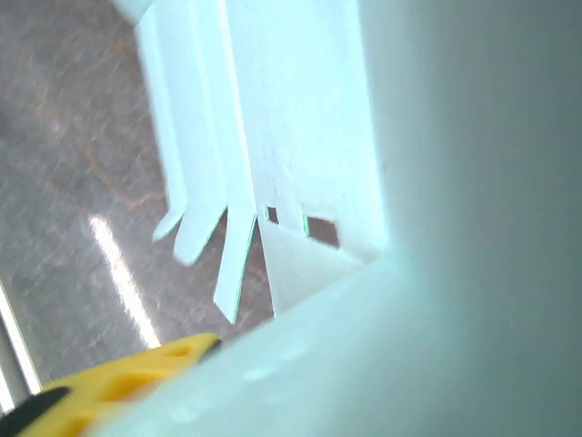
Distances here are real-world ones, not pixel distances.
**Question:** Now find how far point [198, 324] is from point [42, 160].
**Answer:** 21.7 centimetres

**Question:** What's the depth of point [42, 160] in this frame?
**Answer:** 33.4 centimetres

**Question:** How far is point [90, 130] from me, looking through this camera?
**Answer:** 33.9 centimetres

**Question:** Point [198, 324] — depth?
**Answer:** 29.9 centimetres

